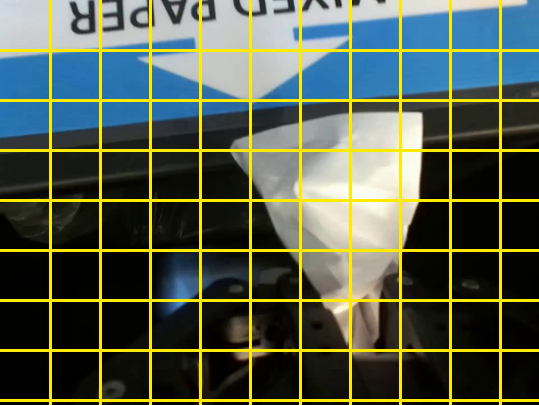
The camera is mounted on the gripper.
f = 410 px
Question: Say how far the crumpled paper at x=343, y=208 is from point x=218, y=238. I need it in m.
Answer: 0.449 m.

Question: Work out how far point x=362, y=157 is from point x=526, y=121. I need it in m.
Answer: 0.100 m.

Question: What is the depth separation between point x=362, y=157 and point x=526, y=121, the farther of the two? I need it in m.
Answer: 0.053 m.

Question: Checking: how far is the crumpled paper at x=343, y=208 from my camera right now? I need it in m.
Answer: 0.130 m.

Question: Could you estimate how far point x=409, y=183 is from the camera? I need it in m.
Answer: 0.137 m.

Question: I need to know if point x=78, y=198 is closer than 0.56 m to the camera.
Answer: Yes.

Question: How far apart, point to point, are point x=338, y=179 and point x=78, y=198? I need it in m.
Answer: 0.274 m.

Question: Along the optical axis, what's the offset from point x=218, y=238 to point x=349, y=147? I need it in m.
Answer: -0.432 m.

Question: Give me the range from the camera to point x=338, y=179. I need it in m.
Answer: 0.130 m.

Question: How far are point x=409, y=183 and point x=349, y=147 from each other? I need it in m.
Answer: 0.023 m.

